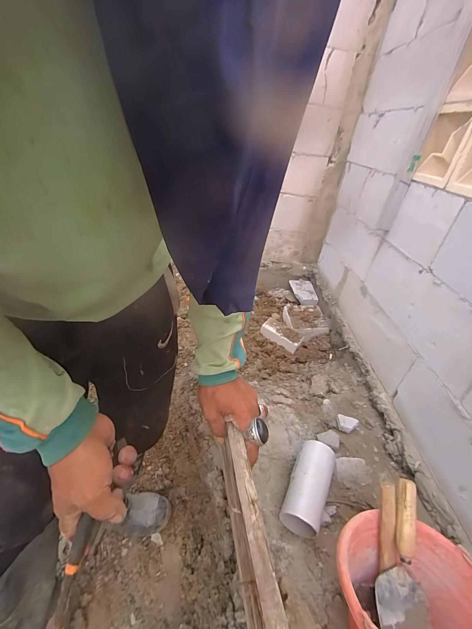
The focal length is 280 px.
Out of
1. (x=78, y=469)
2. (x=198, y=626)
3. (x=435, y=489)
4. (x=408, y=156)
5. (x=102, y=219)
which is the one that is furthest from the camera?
(x=408, y=156)

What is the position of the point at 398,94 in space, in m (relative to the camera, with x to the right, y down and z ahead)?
(0.587, -0.796, 1.003)

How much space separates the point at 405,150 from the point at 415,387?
2.492 ft

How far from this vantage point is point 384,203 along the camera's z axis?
1.015 metres

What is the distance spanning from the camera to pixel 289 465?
2.549ft

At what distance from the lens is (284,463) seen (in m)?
0.778

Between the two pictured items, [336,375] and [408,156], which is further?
[336,375]

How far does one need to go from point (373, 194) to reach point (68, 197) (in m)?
1.207

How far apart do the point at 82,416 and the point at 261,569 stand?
24.2 cm

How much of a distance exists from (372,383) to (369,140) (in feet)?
3.353

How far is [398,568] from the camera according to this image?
0.527m

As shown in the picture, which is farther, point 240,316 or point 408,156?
point 408,156

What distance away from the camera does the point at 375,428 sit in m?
0.889

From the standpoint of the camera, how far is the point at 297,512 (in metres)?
0.613

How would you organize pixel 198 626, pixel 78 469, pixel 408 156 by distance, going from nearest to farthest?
1. pixel 78 469
2. pixel 198 626
3. pixel 408 156

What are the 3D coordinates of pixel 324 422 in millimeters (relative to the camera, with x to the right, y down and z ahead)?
(293, 356, 915)

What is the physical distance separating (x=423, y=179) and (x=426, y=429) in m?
0.733

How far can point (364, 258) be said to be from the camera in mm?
1156

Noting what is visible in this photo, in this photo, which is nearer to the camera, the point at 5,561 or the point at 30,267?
the point at 30,267

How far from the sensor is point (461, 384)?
0.660m

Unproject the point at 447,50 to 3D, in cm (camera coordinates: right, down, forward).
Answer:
(57.7, -72.1, 75.7)

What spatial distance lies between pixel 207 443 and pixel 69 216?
30.27 inches

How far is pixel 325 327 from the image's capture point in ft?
4.599
